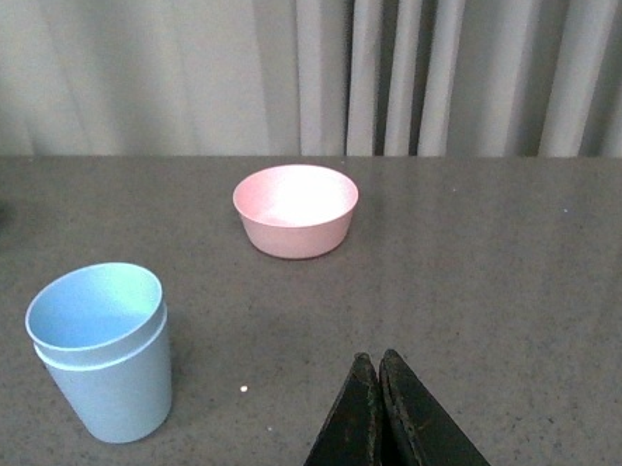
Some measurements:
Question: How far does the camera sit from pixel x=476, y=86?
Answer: 26.7 inches.

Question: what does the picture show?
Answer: a dark speckled tabletop with light blue stacked cups and a pink bowl on it, a pale curtain behind, and a black gripper at the bottom edge.

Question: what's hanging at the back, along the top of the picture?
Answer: it's a pale grey curtain.

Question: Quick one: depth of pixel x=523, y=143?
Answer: 28.7 inches.

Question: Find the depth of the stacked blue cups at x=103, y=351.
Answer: 11.9 inches.

